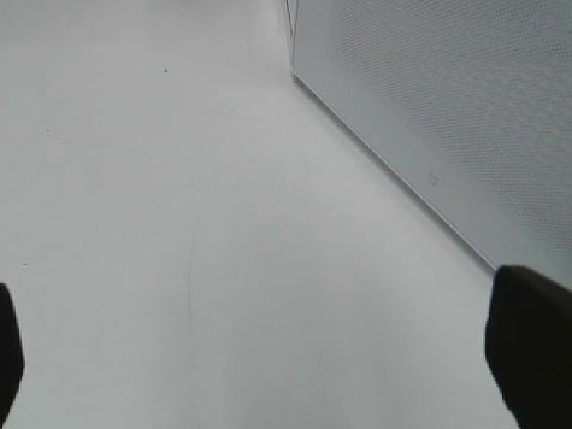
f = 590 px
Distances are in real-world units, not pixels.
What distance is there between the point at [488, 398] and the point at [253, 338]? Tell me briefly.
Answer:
roughly 146 millimetres
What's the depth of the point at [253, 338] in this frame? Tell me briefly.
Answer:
383 millimetres or so.
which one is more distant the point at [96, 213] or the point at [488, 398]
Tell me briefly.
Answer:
The point at [96, 213] is further away.
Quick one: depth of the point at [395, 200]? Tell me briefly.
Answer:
459 millimetres.
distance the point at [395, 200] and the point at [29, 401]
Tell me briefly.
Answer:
roughly 287 millimetres
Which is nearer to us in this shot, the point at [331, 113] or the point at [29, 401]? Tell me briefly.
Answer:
The point at [29, 401], by the look of it.
